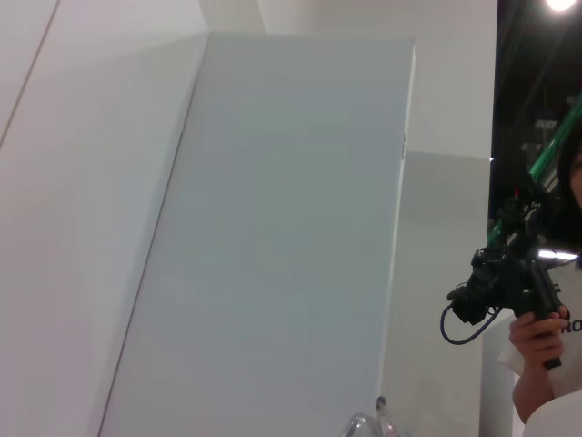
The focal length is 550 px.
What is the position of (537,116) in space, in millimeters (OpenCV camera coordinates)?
(2141, -880, 4735)

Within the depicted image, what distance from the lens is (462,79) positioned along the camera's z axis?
7.674ft

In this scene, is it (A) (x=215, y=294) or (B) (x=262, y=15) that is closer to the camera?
(A) (x=215, y=294)

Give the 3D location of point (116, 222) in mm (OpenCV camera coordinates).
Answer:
(-234, 2, 775)

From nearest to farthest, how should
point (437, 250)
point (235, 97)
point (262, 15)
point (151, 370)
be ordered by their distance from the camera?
1. point (151, 370)
2. point (235, 97)
3. point (262, 15)
4. point (437, 250)

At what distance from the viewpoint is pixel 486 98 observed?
2.30 m

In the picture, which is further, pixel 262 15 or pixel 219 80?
pixel 262 15

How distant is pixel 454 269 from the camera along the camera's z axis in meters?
2.05

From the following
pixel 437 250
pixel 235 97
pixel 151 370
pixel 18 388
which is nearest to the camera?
pixel 18 388

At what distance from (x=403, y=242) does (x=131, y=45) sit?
151.9cm

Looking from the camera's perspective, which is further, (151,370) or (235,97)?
(235,97)

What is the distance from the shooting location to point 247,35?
1.04 metres

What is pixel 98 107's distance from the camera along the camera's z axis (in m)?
0.70

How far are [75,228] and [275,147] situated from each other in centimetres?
38.5

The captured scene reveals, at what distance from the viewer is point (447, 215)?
2.12 meters

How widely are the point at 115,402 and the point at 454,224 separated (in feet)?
5.24

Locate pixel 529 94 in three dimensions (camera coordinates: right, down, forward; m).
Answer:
(1.969, -1.020, 4.500)

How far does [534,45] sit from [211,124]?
12.554 ft

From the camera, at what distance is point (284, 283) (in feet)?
2.81

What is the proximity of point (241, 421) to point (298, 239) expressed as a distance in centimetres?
28.3

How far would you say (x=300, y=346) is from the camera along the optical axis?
2.694 ft

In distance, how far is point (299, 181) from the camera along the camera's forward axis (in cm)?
91.8

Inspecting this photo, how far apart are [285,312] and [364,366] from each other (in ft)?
0.45
